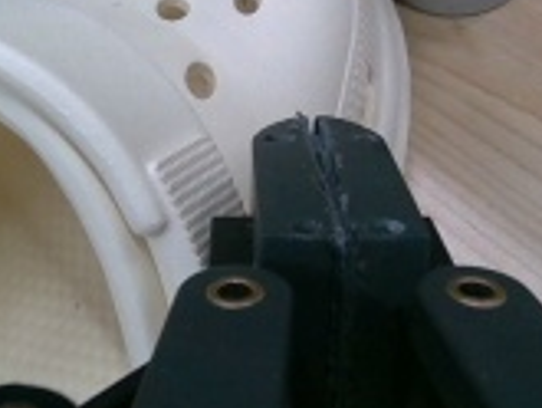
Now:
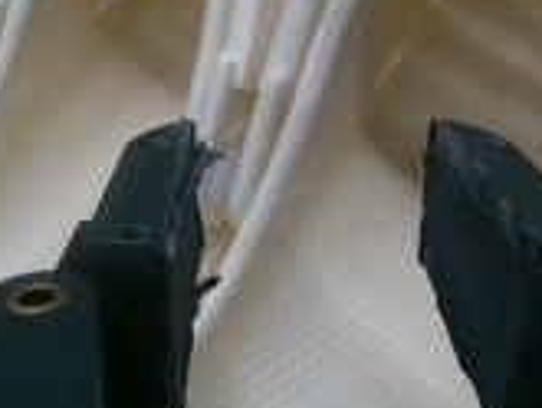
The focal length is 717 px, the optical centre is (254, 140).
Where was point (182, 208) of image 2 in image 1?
on the gripper
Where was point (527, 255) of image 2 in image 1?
on the gripper
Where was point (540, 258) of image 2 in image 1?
on the gripper
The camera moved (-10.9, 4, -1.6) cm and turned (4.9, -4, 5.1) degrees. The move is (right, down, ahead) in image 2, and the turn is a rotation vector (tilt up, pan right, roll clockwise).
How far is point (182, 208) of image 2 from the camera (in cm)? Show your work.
In image 1: it moves with the camera, so can't triangulate
Estimated depth ≈ 8.3 cm
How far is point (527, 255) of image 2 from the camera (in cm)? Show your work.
In image 1: it moves with the camera, so can't triangulate
Estimated depth ≈ 7.1 cm
